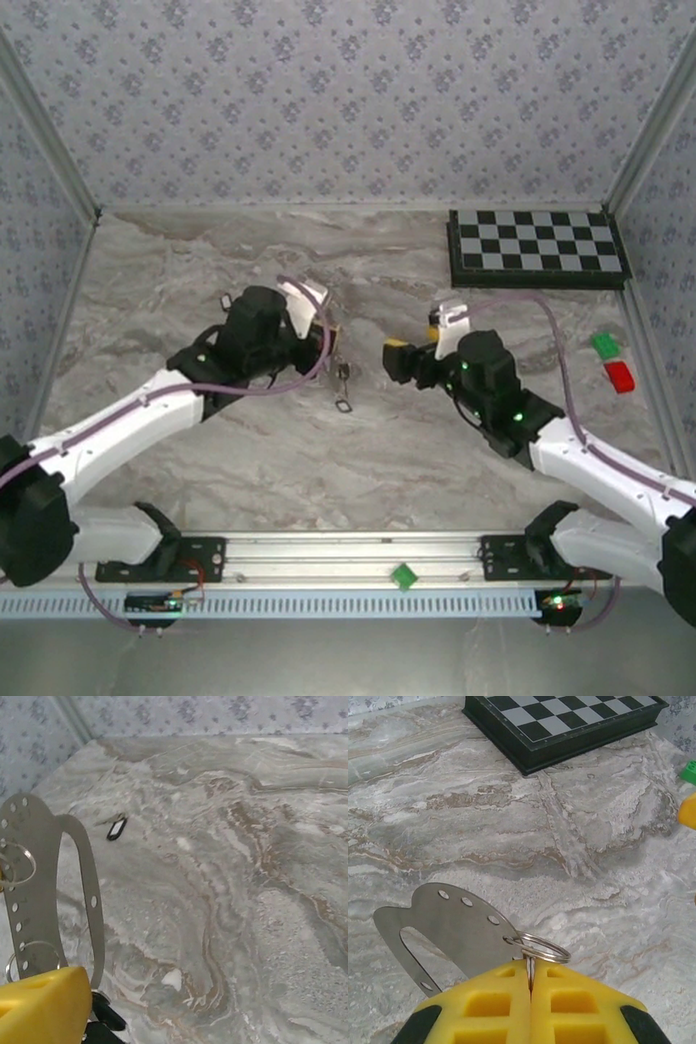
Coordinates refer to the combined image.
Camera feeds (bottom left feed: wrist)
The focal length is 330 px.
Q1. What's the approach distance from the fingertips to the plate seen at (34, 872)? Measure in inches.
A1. 2.8 in

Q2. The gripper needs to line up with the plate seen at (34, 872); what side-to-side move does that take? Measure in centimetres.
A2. left by 9.1 cm

